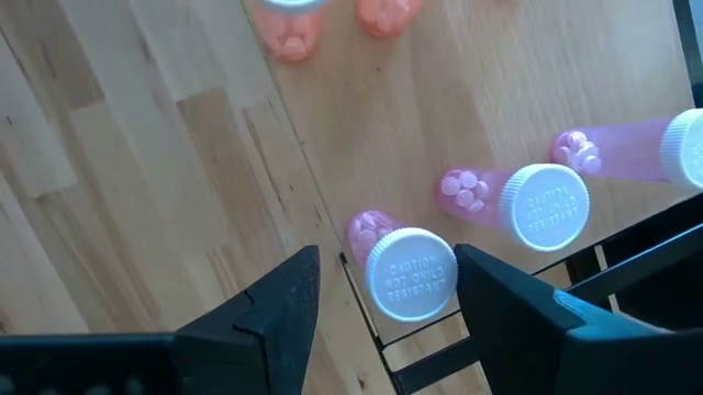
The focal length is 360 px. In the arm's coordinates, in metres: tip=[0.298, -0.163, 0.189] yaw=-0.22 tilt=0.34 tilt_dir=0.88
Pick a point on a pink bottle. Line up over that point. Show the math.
Pink bottle: at (409, 272)
Where the gripper would land: (393, 257)
Error right in the image ≈ 0.001 m
Error up in the image ≈ -0.002 m
Image right, in the arm's axes = (cos(yaw), sin(yaw)) = (cos(-0.22), sin(-0.22)) = (0.976, -0.218)
Image up, in the arm's axes = (-sin(yaw), cos(yaw)) = (0.218, 0.976)
Move = error right × image right + error up × image up = 0.001 × (0.976, -0.218) + (-0.002) × (0.218, 0.976) = (0.001, -0.002) m
Goal = tip + move = (0.298, -0.163) + (0.001, -0.002) = (0.299, -0.165) m
Length of the move = √(0.001² + (-0.002)²) = 0.002 m
Lined up before moving (within 0.02 m)? 0.002 < 0.02, so yes
